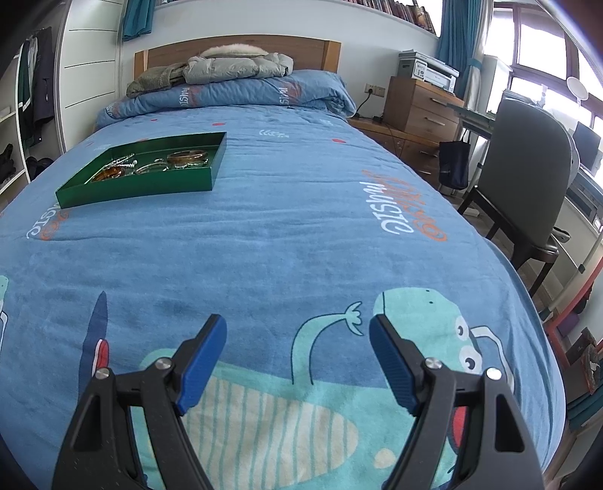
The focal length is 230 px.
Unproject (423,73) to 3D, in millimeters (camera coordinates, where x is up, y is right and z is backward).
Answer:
(1272, 881, -1072)

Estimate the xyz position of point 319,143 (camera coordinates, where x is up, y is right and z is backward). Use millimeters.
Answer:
(277, 53, -533)

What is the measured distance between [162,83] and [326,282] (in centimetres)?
139.6

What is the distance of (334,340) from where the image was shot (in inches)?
6.04

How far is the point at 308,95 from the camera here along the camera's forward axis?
40.54 inches

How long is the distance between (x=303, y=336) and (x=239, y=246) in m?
0.11

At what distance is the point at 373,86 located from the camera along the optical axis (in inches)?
55.17

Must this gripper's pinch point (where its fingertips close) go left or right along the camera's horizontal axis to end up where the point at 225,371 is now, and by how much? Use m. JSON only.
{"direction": "left", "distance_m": 0.048}

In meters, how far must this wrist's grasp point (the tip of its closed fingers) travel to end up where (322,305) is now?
0.05

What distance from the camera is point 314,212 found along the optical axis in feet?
0.90

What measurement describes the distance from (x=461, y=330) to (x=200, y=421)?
0.714 ft

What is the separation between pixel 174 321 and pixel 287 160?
34.6 centimetres

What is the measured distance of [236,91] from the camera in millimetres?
962

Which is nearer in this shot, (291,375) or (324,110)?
(291,375)

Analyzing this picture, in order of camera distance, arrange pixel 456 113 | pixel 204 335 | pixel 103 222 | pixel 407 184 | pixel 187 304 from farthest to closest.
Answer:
pixel 456 113 → pixel 407 184 → pixel 103 222 → pixel 187 304 → pixel 204 335

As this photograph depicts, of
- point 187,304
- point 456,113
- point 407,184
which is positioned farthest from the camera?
point 456,113

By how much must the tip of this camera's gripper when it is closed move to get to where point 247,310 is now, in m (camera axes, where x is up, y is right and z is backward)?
(-0.006, -0.039, -0.036)

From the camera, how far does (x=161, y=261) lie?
0.19 metres

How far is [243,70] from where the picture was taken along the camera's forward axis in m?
0.91

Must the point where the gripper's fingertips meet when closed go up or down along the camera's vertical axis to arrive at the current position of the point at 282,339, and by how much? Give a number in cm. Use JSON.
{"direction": "down", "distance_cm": 2.2}

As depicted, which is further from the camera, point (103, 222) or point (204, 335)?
point (103, 222)

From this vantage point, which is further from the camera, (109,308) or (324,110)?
(324,110)

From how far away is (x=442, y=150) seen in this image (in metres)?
1.27

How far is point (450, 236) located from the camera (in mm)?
281

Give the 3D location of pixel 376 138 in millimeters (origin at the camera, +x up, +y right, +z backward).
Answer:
(761, 519, -1336)

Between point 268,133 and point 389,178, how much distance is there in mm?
351

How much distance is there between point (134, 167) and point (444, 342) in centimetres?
53.3
